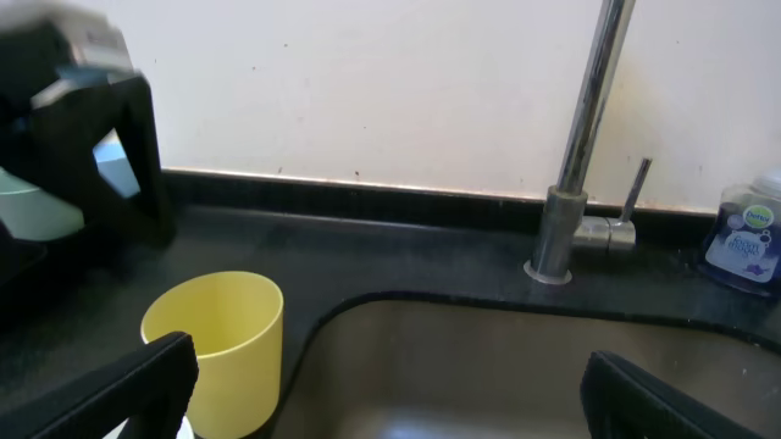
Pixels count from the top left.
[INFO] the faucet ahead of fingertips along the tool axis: 268mm
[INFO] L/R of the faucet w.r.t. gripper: right
